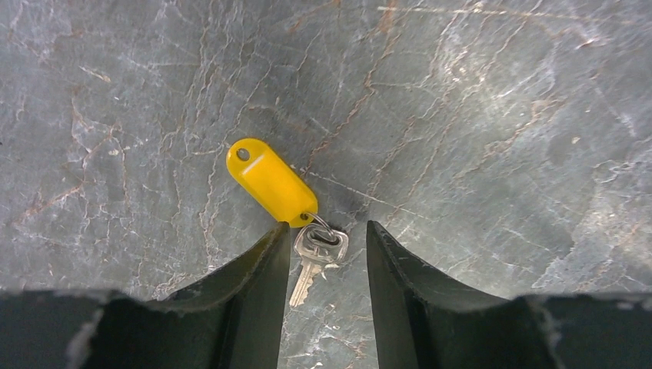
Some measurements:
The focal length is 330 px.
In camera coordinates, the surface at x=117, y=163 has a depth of 15.0 cm.
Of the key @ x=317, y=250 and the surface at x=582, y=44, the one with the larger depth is the key @ x=317, y=250.
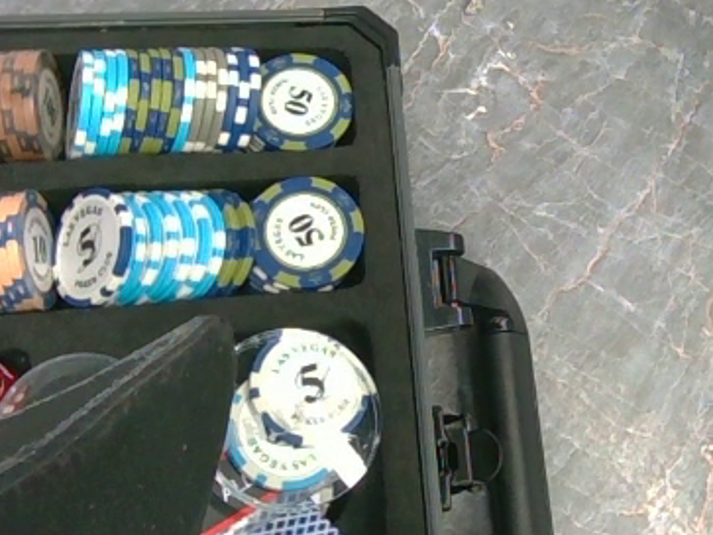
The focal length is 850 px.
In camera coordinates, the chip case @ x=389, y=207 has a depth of 30.1 cm.
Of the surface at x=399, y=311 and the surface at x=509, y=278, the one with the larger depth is the surface at x=509, y=278.
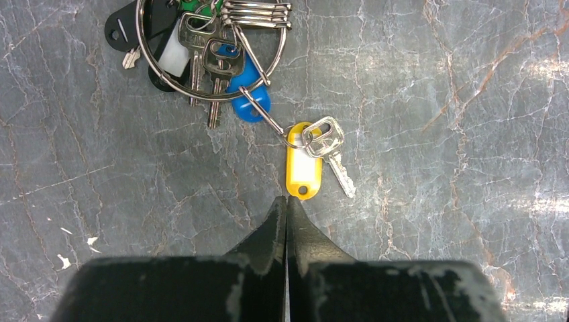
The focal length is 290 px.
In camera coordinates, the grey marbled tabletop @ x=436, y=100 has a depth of 17.8 cm.
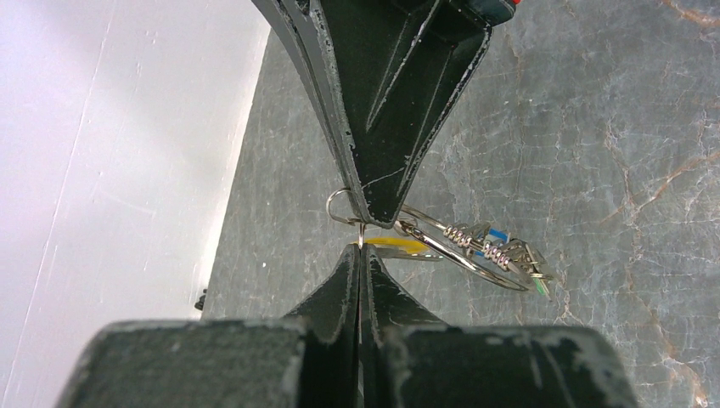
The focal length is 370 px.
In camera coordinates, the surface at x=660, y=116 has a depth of 29.0 cm.
